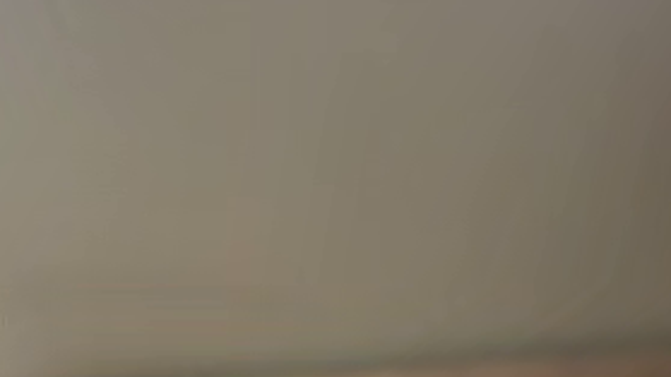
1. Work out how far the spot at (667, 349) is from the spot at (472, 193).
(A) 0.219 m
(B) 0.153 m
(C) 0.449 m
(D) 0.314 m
A
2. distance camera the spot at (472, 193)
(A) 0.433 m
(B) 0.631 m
B
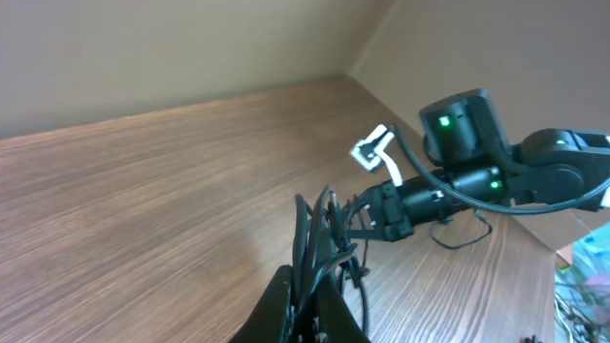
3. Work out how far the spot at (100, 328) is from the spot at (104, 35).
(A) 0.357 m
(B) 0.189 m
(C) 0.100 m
A
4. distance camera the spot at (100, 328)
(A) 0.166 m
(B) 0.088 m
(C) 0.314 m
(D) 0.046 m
C
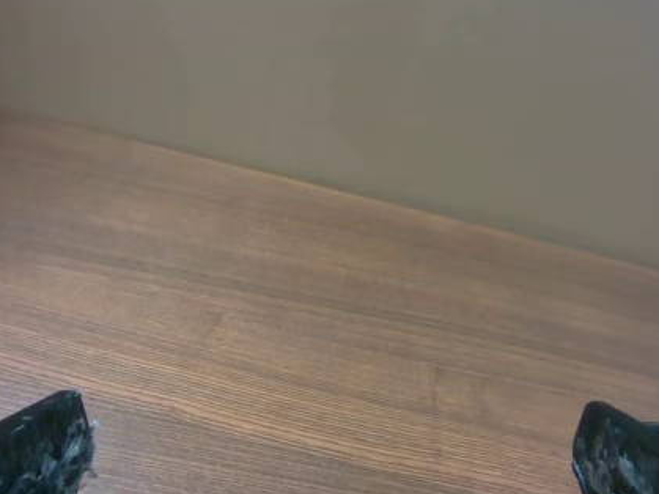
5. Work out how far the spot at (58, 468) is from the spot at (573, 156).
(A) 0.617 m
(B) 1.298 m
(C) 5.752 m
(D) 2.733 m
A
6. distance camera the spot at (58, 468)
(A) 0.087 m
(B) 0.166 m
A
